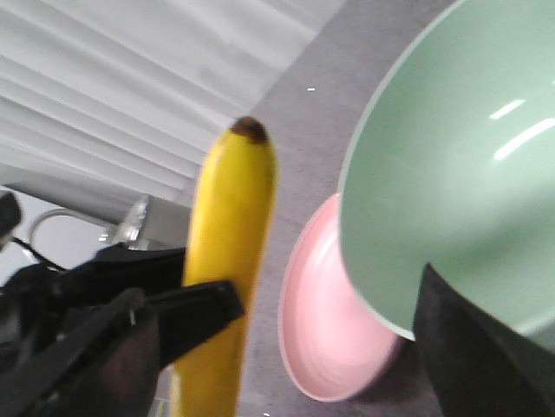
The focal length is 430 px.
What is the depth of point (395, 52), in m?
0.515
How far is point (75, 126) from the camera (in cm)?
114.3
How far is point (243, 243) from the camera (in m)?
0.212
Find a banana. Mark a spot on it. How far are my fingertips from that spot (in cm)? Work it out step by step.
Where the fingertips would meet: pixel (285, 315), depth ≈ 11.7 cm
Banana: pixel (236, 188), depth ≈ 20.2 cm
Forward = object depth − fingertip depth = 20.2 − 11.7 = 8.5 cm
Right of the fingertips ≈ -2.1 cm
Down from the fingertips ≈ -3.6 cm
Straight-line distance = √(forward² + right² + down²) = √(8.5² + (-2.1)² + (-3.6)²) = 9.5 cm
